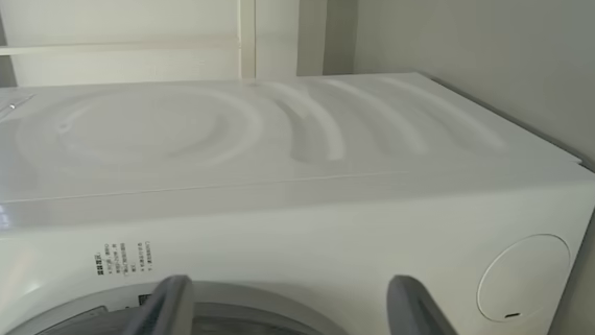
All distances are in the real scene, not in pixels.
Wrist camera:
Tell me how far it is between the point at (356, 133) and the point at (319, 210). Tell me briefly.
Somewhere around 165 millimeters.
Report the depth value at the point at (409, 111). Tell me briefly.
Depth: 632 millimeters.
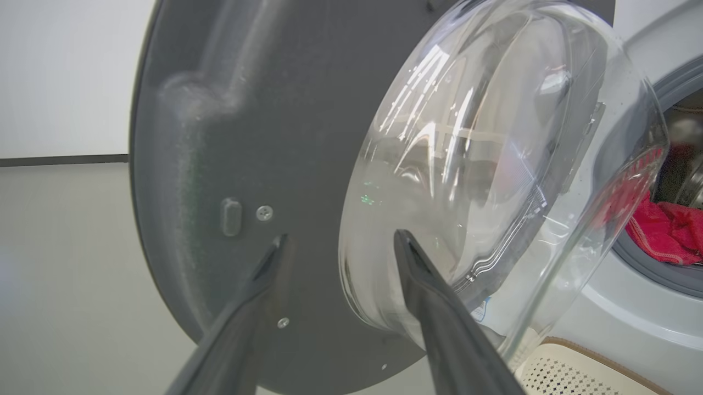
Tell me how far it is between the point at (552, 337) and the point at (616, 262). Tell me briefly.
Somewhere around 171 millimeters.
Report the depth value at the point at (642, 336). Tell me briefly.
Depth: 388 millimeters.
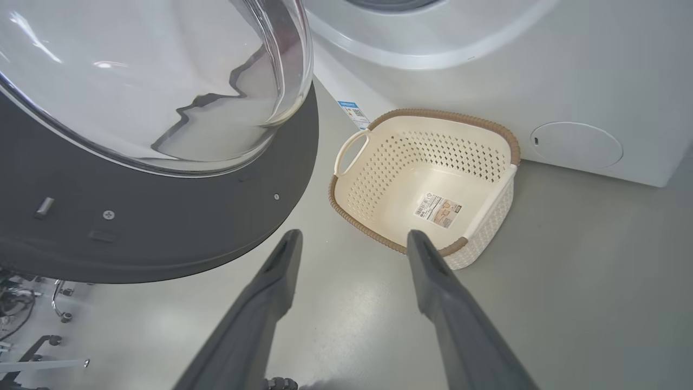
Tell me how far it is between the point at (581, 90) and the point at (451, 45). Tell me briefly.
Somewhere around 151 millimeters.
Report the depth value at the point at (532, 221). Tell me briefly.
Depth: 402 millimeters.
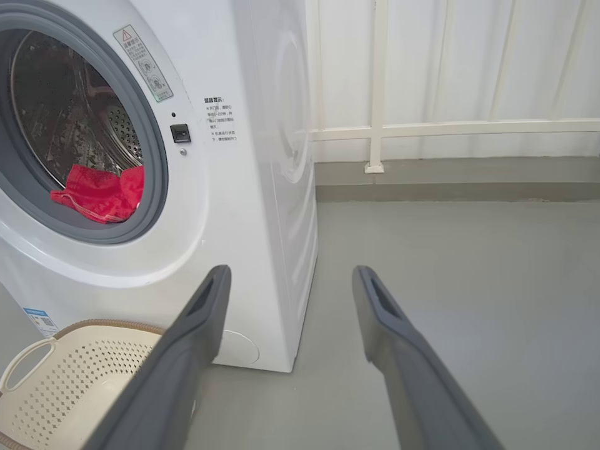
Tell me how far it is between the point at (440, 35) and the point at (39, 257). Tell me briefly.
Somewhere around 1135 millimeters.
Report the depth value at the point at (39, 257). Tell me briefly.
Depth: 499 millimeters.
